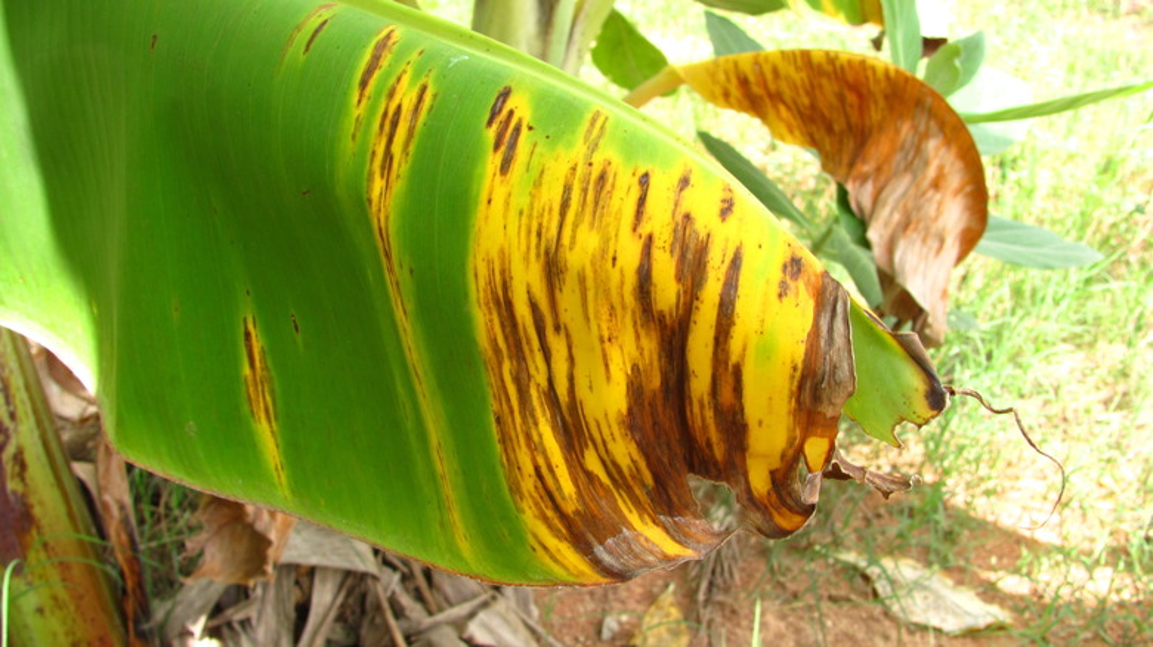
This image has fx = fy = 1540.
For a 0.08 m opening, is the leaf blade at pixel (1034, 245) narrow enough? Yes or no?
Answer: Yes
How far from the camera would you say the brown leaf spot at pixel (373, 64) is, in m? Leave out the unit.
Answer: 0.94
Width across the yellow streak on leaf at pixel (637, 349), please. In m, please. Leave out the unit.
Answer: 0.21
